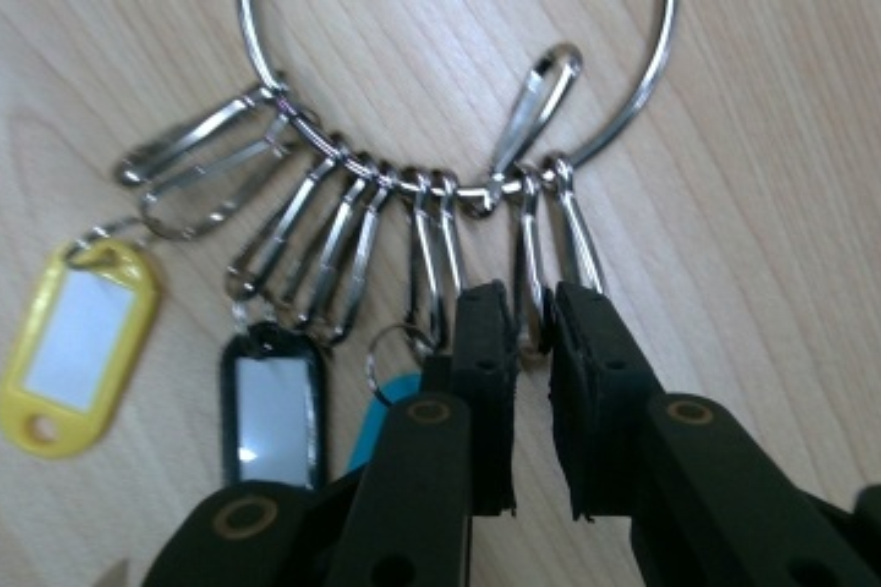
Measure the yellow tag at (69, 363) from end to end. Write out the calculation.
Real size: about 4.7 cm
Opposite edges: (32, 454), (120, 241)
Size in pixels = sqrt((120 - 32)^2 + (454 - 241)^2) = 230 px
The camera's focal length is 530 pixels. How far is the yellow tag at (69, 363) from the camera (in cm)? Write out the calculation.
Distance = focal length * real size / size in pixels = 530 * 4.7 / 230 = 10.8 cm
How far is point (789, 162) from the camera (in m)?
0.118
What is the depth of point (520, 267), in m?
0.114
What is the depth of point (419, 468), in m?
0.060
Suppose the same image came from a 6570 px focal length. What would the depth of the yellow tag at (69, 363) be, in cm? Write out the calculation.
Distance = focal length * real size / size in pixels = 6570 * 4.7 / 230 = 134.3 cm
